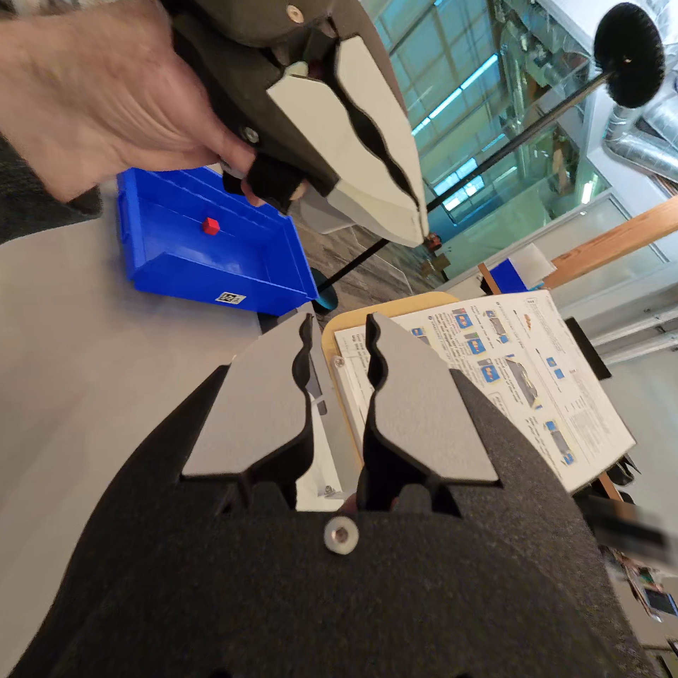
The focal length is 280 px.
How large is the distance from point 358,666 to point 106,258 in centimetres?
49.2

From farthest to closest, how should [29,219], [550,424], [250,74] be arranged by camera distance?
1. [550,424]
2. [29,219]
3. [250,74]

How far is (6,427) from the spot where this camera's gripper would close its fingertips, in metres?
0.324

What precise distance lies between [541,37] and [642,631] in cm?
751.0

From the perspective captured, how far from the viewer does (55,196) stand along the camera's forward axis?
15.7cm

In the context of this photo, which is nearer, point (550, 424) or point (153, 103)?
point (153, 103)

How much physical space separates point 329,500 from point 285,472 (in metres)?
0.473

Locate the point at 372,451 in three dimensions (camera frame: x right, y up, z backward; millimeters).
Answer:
(9, -29, -74)

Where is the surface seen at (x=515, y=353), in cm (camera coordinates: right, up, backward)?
(26.8, -2.2, -43.2)

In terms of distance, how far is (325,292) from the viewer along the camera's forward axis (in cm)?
217.0

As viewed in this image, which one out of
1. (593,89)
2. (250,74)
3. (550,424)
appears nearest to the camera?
(250,74)

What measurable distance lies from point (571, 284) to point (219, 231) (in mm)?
3871

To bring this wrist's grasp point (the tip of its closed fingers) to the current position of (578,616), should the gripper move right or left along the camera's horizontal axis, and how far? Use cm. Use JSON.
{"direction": "right", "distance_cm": 3.4}

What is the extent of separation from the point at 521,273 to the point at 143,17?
162.7 centimetres

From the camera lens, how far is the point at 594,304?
3015 mm

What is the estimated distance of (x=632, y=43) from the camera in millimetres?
1123

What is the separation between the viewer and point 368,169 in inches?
5.00

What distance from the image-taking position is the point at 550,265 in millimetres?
1311

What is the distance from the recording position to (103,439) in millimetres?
297

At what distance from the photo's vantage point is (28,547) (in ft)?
0.756

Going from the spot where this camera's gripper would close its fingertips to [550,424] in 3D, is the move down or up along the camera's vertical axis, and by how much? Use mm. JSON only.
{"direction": "down", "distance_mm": 129}

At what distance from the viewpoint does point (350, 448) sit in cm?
58.4

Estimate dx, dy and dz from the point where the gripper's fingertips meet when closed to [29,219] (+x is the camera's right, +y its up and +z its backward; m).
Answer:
(-0.176, 0.057, -0.018)

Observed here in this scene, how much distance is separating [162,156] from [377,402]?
0.608ft

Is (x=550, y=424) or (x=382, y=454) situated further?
(x=550, y=424)

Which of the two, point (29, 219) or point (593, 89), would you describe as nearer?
point (29, 219)

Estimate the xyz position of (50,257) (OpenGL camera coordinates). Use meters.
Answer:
(-0.338, 0.095, -0.333)
